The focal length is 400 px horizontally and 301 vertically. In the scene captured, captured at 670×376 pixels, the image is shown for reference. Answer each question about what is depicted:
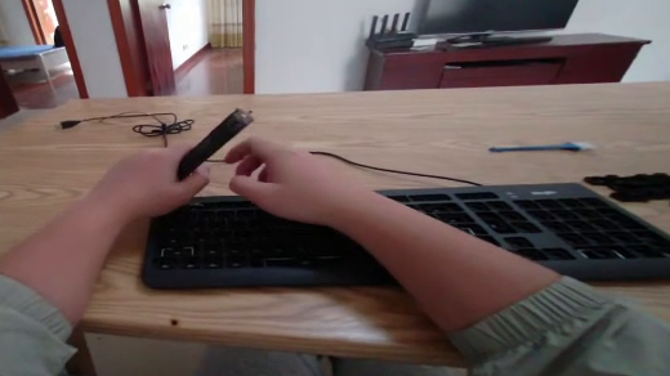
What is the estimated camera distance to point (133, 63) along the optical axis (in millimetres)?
2466

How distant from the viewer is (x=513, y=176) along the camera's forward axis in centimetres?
54.1

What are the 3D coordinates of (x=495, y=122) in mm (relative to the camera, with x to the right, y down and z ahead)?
(233, -136, 761)

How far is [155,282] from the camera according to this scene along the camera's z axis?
29.3 centimetres

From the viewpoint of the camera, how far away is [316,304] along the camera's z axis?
31.1cm

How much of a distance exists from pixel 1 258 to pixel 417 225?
0.29 m

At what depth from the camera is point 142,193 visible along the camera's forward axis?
1.008ft

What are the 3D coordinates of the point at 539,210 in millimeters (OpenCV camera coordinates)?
(172, 27, 453)

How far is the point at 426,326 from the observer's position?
1.031ft

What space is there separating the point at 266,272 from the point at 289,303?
0.04m

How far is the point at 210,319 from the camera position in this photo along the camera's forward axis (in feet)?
0.92

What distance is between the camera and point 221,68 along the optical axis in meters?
5.58

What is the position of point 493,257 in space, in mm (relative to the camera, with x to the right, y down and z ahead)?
(88, 56, 292)

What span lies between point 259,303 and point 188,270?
0.07 m

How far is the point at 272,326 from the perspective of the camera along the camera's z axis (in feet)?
0.94
